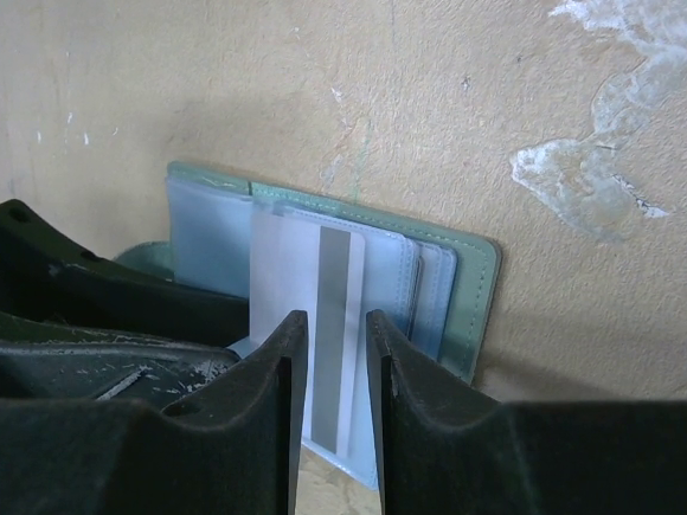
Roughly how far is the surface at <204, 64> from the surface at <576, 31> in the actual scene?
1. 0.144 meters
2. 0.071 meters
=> 1. 0.144 meters
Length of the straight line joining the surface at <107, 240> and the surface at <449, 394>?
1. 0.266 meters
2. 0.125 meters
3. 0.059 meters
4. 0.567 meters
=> 1. 0.266 meters
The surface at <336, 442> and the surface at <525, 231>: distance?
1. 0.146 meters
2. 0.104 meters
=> 2. 0.104 meters
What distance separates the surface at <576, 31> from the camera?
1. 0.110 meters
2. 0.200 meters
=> 1. 0.110 meters
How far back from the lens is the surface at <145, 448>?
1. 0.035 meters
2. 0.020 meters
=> 1. 0.035 meters
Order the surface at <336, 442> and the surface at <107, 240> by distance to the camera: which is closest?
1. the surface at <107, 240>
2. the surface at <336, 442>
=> 2. the surface at <336, 442>
